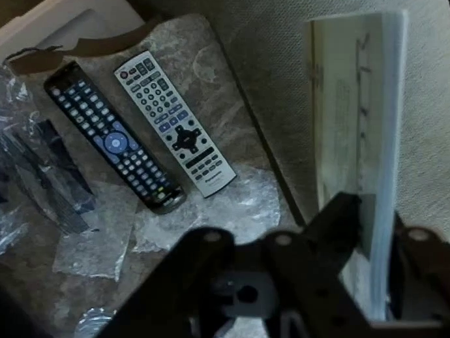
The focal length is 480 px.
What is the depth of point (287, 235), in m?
0.12
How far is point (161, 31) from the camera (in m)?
0.58
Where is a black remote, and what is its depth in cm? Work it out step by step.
Location: (79, 98)
Opposite edges: (56, 71), (172, 209)
Apparent span = sqrt((172 - 56)^2 + (209 - 71)^2) = 180 px
True span ≈ 21.0 cm
Depth = focal length * true span / apparent span = 480 * 21.0 / 180 = 56.0 cm
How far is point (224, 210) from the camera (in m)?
0.61
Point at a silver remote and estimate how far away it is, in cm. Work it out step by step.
Location: (139, 75)
Opposite edges: (130, 60), (220, 188)
Apparent span = sqrt((220 - 130)^2 + (188 - 60)^2) = 156 px
True span ≈ 18.9 cm
Depth = focal length * true span / apparent span = 480 * 18.9 / 156 = 58.2 cm
